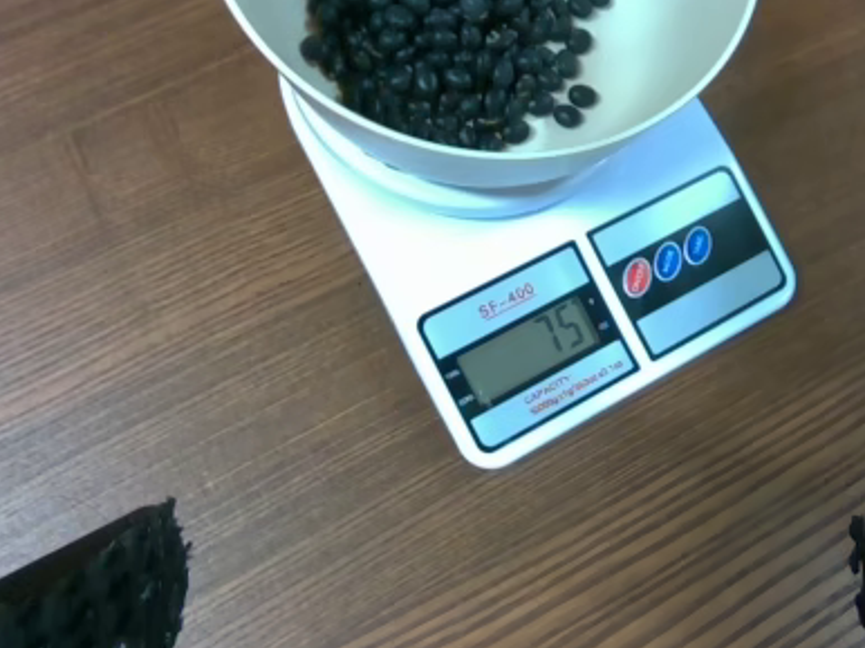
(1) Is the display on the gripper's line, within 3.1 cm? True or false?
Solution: False.
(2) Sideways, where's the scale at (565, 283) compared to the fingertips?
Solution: About 1.0 cm to the right.
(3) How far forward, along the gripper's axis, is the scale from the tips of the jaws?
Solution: 17.9 cm or so.
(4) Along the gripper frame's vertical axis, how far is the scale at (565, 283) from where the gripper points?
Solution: Move 4.6 cm down.
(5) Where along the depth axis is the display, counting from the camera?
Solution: 27.3 cm or so.
